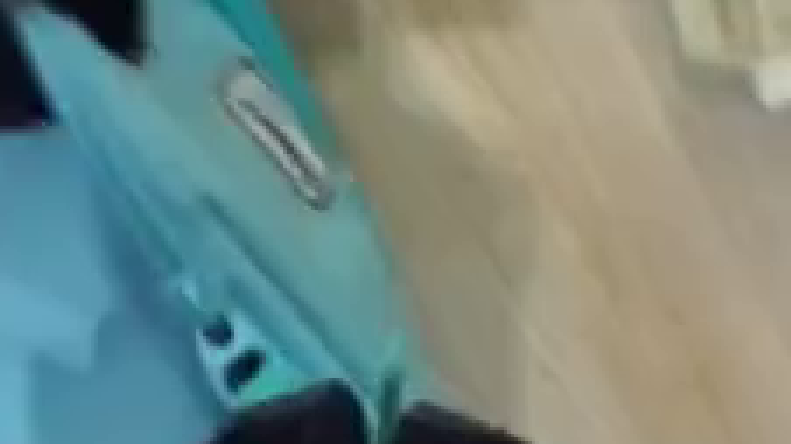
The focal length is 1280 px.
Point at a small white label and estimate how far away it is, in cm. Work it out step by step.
Pixel: (253, 99)
Edges: (228, 72), (331, 195)
Apparent span = sqrt((331 - 228)^2 + (195 - 72)^2) = 160 px
True span: about 3.2 cm
Depth = focal length * true span / apparent span = 1280 * 3.2 / 160 = 25.6 cm
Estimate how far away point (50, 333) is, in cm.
29.1
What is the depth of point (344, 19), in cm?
28.8
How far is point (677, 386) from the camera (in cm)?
33.1
